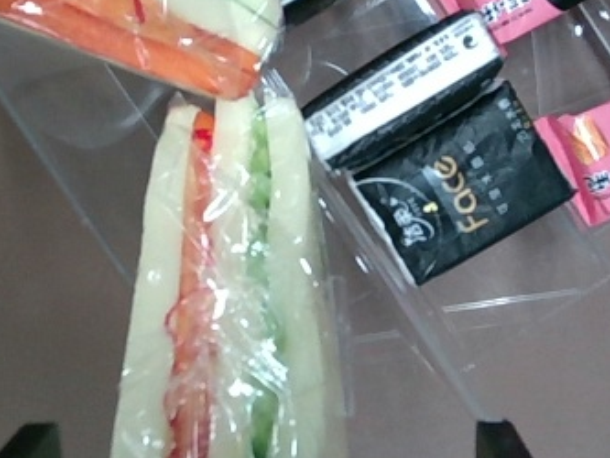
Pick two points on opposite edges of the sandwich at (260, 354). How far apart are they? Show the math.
Actual span ≈ 5.3 cm
Opposite edges: (125, 354), (336, 354)
Apparent span = 336 - 125 = 211 px
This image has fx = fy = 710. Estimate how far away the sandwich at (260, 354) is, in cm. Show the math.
Distance from the camera = focal length × actual span / apparent span = 710 × 5.3 / 211 = 17.8 cm
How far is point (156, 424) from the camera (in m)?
0.161
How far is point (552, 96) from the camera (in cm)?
38.8
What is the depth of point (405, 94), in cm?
24.7
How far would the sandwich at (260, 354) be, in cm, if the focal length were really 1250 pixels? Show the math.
Distance from the camera = focal length × actual span / apparent span = 1250 × 5.3 / 211 = 31.4 cm
